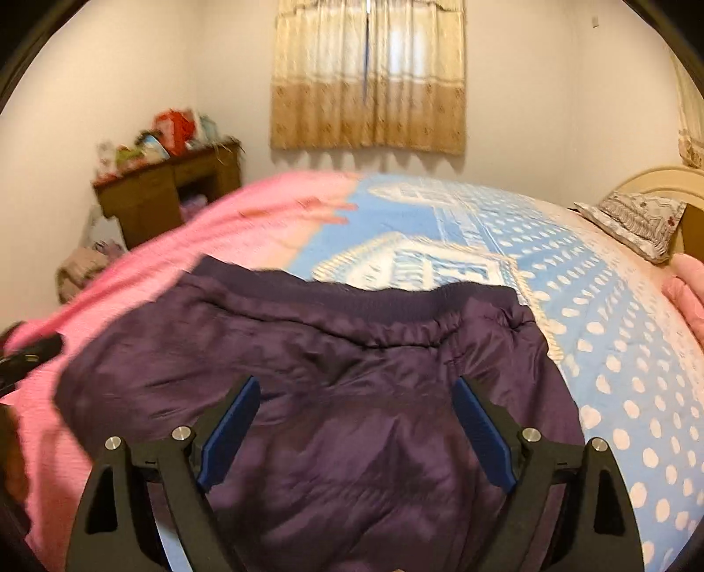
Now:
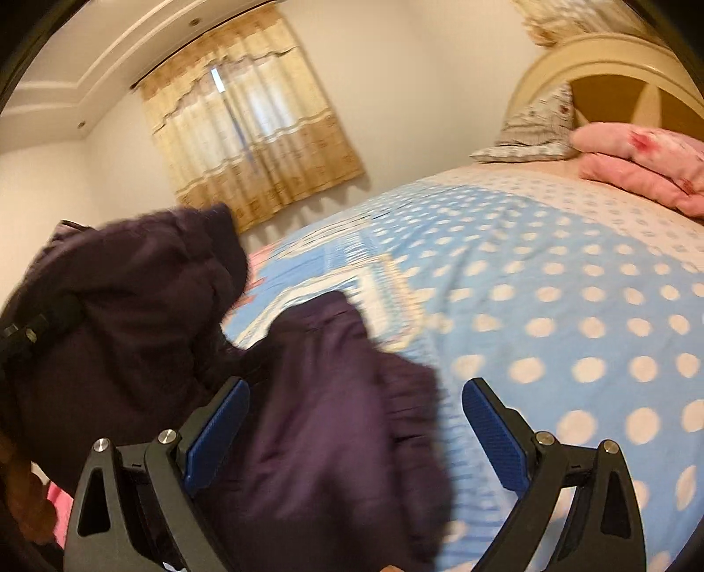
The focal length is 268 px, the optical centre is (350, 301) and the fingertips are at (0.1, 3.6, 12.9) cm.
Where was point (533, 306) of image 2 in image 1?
[630, 389]
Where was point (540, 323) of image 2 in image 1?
[632, 407]
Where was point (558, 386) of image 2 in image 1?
[634, 460]
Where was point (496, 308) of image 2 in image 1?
[608, 375]
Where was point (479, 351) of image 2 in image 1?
[597, 408]
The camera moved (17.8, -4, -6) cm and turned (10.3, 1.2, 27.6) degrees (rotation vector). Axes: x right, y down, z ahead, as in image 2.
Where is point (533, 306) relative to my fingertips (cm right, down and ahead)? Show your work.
Match in image 1: (630, 389)
Lens distortion: too large to triangulate
Depth ≈ 24.6 cm
Right of the camera ≈ 20.3 cm
Down from the camera ≈ 0.5 cm
From the fingertips = (right, down, depth) − fingertips = (20.3, 0.5, 24.6) − (0.1, 3.6, 12.9) = (20.2, -3.1, 11.7) cm
Between the fingers? no
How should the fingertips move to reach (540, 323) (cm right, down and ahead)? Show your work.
Match in image 1: (632, 407)
Lens distortion: too large to triangulate
Depth ≈ 22.2 cm
Right of the camera ≈ 19.4 cm
Down from the camera ≈ 2.3 cm
From the fingertips = (right, down, depth) − fingertips = (19.4, 2.3, 22.2) − (0.1, 3.6, 12.9) = (19.3, -1.3, 9.3) cm
Between the fingers? no
